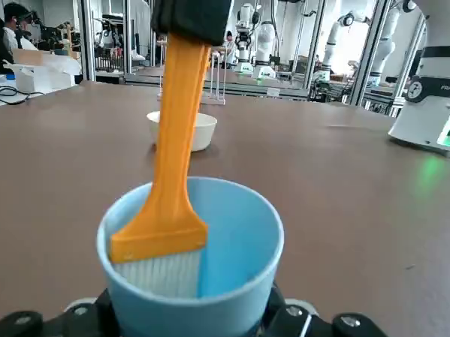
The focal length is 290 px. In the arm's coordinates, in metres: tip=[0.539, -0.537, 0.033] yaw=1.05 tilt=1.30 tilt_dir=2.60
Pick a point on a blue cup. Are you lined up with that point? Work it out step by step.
Blue cup: at (213, 326)
Where the gripper would land if it went straight down: (196, 278)
Error right in the image ≈ 0.007 m
Error up in the image ≈ -0.061 m
Image right, in the arm's axes = (cos(yaw), sin(yaw)) = (cos(1.05), sin(1.05)) = (0.498, 0.867)
Image up, in the arm's axes = (-sin(yaw), cos(yaw)) = (-0.867, 0.498)
Move = error right × image right + error up × image up = 0.007 × (0.498, 0.867) + (-0.061) × (-0.867, 0.498) = (0.056, -0.024) m
Target = tip + move = (0.539, -0.537) + (0.056, -0.024) = (0.595, -0.561) m
Distance to move = √(0.056² + (-0.024)²) = 0.061 m
Lined up (within 0.02 m)? 0.061 ≥ 0.02, so no
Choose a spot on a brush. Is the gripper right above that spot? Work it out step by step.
Brush: at (156, 248)
Where the gripper would land if it went straight down: (196, 278)
Error right in the image ≈ -0.015 m
Error up in the image ≈ -0.035 m (measured parallel to the ground, though from here the point appears above the landing spot)
Image right, in the arm's axes = (cos(yaw), sin(yaw)) = (cos(1.05), sin(1.05)) = (0.498, 0.867)
Image up, in the arm's axes = (-sin(yaw), cos(yaw)) = (-0.867, 0.498)
Move = error right × image right + error up × image up = -0.015 × (0.498, 0.867) + (-0.035) × (-0.867, 0.498) = (0.023, -0.030) m
Target = tip + move = (0.539, -0.537) + (0.023, -0.030) = (0.562, -0.567) m
Distance to move = √(0.023² + (-0.030)²) = 0.038 m
Lined up (within 0.02 m)? 0.038 ≥ 0.02, so no
